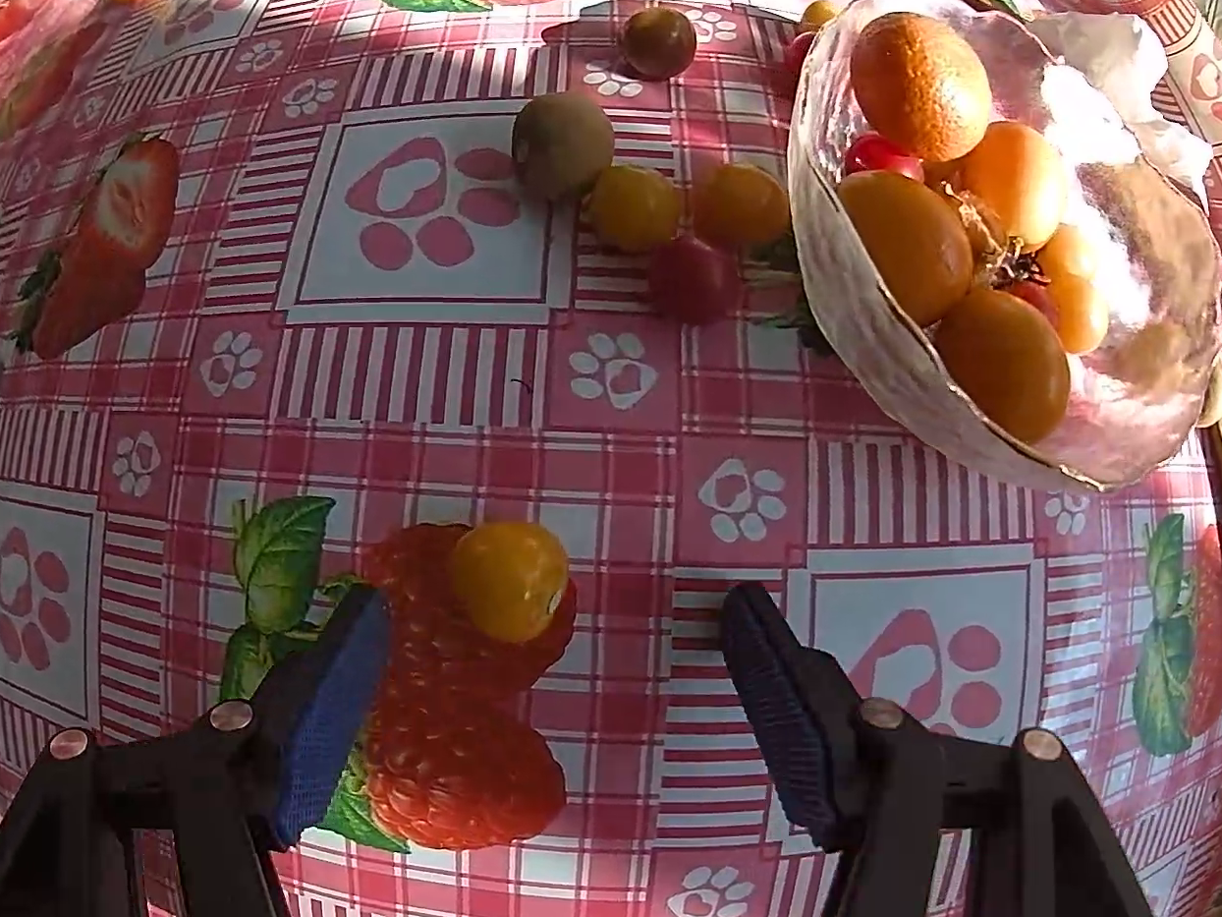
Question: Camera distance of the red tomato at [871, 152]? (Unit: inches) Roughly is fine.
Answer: It's roughly 5 in from the lens.

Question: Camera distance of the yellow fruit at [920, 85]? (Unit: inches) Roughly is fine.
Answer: It's roughly 4 in from the lens.

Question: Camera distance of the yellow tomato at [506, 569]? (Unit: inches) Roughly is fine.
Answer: It's roughly 4 in from the lens.

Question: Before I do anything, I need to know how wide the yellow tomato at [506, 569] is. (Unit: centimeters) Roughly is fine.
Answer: 2 cm, roughly.

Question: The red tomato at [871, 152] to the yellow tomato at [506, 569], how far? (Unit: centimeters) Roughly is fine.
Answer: ~13 cm

